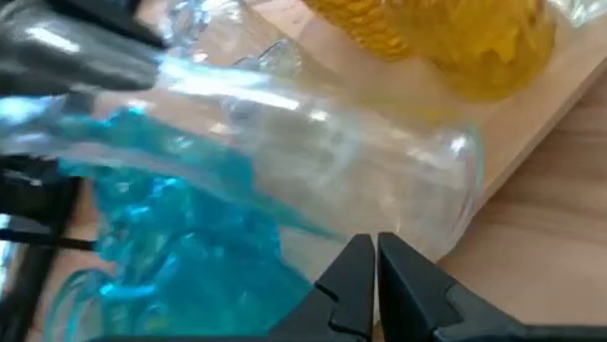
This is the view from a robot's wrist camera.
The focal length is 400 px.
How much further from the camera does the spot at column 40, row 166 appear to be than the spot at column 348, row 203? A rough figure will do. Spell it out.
Four hundred twenty-nine millimetres.

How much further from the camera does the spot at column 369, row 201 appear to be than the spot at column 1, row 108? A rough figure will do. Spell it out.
Thirty millimetres.

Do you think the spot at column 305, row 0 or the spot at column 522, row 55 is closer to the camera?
The spot at column 522, row 55.

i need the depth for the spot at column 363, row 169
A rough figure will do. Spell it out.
One hundred sixty-eight millimetres.

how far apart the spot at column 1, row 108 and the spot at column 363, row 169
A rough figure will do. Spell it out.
One hundred twenty-eight millimetres.

